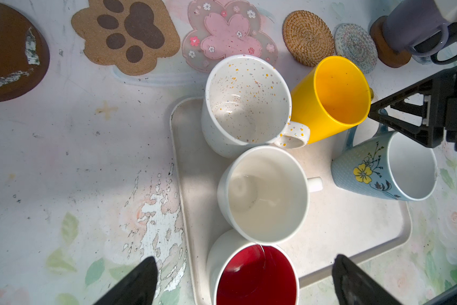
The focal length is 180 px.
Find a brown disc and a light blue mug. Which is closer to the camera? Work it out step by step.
Brown disc: pixel (388, 54), depth ≈ 37.7 cm
Light blue mug: pixel (383, 170), depth ≈ 20.4 cm
Compare the depths: 20.4 < 37.7
Closer: light blue mug
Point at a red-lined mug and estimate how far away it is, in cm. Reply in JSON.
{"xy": [255, 276], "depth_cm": 23.7}
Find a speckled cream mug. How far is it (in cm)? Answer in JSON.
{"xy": [247, 104], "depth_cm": 25.8}
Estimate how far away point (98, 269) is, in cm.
19.8
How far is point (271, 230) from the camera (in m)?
0.18
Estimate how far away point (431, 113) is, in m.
0.17
